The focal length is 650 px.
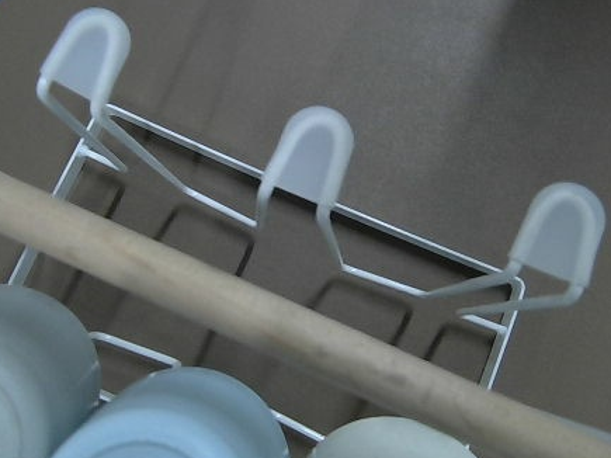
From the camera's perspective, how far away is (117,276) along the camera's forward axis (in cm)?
15.1

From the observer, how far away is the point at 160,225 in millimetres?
327

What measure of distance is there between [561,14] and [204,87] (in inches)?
7.66

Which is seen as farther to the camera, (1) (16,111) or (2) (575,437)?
(1) (16,111)

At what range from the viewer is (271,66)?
343mm

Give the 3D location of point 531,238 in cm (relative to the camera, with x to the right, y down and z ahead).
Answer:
(5.9, 0.2, 17.1)

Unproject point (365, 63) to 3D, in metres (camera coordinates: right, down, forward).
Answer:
(0.032, -0.087, 0.344)

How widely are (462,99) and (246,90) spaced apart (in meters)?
0.113

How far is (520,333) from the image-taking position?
12.76 inches

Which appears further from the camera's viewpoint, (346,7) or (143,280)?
(346,7)

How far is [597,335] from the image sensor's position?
325 millimetres

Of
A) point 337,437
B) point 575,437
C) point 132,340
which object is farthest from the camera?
point 132,340

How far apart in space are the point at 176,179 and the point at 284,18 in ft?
0.343

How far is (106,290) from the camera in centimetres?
32.2

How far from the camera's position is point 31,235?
153 millimetres

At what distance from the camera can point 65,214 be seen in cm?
15.3

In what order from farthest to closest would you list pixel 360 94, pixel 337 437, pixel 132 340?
pixel 360 94 → pixel 132 340 → pixel 337 437

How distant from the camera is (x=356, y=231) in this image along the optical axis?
1.081 feet

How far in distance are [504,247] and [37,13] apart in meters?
0.276

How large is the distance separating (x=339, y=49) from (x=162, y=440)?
243 millimetres

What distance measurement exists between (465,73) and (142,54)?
6.75 inches

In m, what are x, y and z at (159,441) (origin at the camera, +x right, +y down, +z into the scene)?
(-0.036, 0.052, 0.158)

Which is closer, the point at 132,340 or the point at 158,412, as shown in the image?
the point at 158,412
